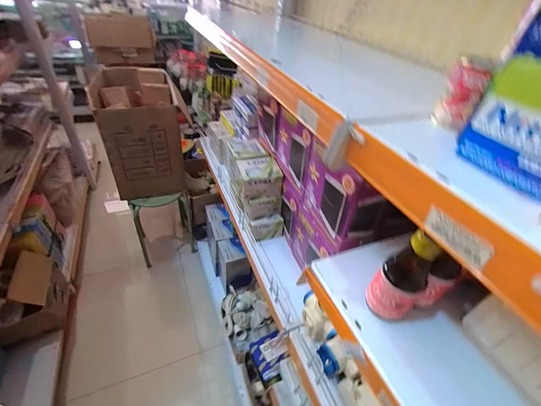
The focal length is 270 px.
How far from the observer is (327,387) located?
1.611 feet

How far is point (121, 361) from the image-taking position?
161.6 cm

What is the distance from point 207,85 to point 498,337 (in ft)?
6.013

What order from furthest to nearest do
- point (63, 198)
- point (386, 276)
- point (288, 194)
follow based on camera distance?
point (63, 198), point (288, 194), point (386, 276)

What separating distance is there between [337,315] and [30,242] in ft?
4.689

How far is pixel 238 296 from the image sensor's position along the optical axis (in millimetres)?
1274

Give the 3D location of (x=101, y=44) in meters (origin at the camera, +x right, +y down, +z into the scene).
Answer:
(-1.349, -1.269, 2.156)

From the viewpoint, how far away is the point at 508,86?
19.5 centimetres

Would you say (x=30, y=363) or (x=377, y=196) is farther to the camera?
(x=30, y=363)

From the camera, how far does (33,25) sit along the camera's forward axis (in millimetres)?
1409

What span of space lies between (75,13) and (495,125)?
2.849 metres

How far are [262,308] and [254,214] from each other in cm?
57.5

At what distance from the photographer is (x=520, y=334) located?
29.4 centimetres

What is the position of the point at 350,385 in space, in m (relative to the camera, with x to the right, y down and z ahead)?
(0.137, 0.312, 0.460)

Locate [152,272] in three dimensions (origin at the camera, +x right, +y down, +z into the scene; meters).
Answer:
(-0.723, 0.426, 1.651)

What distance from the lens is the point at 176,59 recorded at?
91.96 inches

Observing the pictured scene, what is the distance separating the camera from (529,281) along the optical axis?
0.507 feet

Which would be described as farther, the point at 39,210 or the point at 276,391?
the point at 39,210

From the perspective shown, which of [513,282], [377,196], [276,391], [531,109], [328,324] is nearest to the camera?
[513,282]

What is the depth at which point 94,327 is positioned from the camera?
156.8cm

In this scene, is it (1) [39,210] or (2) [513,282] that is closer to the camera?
(2) [513,282]

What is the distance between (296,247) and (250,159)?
0.264 metres

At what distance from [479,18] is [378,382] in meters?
0.685
